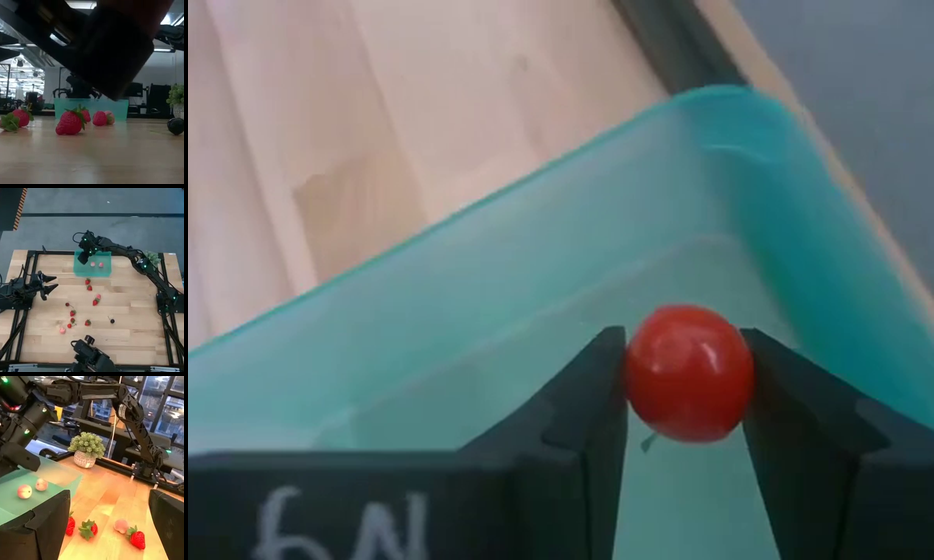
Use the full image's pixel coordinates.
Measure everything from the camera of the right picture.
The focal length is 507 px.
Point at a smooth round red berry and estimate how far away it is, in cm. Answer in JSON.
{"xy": [690, 370], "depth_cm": 8.7}
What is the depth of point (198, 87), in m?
0.23
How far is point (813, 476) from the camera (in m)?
0.07
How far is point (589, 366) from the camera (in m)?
0.09
